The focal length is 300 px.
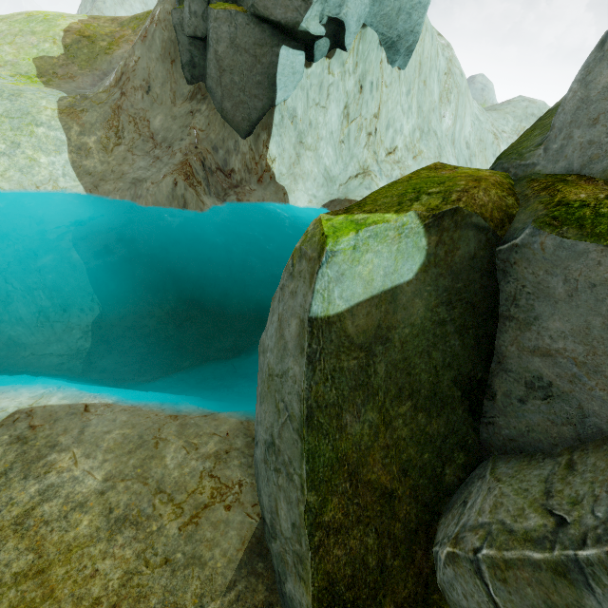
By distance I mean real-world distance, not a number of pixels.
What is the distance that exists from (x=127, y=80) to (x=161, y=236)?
30.4 ft

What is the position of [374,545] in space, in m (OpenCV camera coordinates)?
(0.92, 3.16, 3.97)

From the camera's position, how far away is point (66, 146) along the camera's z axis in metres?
16.0

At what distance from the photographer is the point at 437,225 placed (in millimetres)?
3729

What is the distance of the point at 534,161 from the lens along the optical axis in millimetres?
4246

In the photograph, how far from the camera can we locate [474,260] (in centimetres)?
371

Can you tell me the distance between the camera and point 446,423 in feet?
12.9

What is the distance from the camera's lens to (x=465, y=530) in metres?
2.94

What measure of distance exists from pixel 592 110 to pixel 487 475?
438 centimetres

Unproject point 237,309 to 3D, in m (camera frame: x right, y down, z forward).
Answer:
(-3.64, 0.29, 16.75)

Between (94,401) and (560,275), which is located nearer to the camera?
(560,275)

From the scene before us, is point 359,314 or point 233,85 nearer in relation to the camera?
point 359,314

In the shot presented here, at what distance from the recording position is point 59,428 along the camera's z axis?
20.3ft

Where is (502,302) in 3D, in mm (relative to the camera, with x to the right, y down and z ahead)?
(2394, -17, 3674)

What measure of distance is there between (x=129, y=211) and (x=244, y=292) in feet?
23.3

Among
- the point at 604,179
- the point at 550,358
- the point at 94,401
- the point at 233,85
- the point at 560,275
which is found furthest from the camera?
the point at 233,85

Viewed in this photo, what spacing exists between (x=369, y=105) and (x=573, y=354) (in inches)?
786

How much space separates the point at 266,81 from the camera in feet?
52.6

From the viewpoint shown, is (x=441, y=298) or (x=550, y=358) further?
(x=441, y=298)

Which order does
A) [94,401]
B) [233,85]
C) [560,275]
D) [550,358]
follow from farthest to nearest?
[233,85] > [94,401] > [550,358] > [560,275]

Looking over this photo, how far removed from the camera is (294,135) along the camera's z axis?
18094mm

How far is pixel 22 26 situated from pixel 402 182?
32739mm

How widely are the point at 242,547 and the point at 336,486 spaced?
96.1 inches
